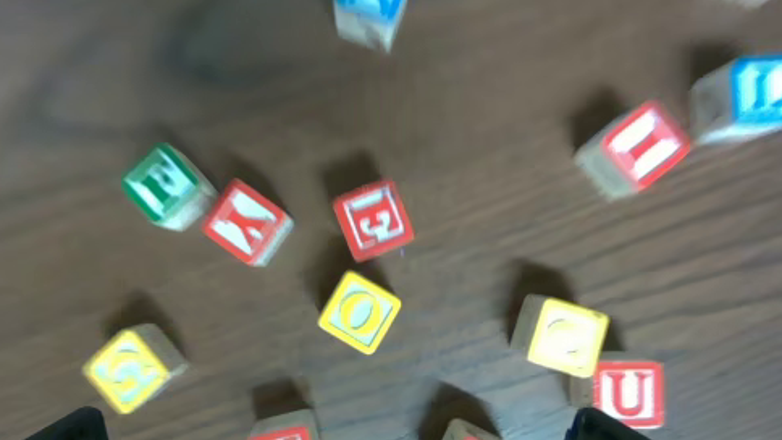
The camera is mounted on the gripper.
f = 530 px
Horizontally in the frame, is the cube located at <642, 144> to the right or left of the hand?
right
If we moved the yellow block located at <125, 371> instead of the camera, which way sideways would it need to go to be horizontally centred in the photo?
right
Against the yellow block located at <125, 371>, is the cube located at <642, 144> down or up in the picture?
up
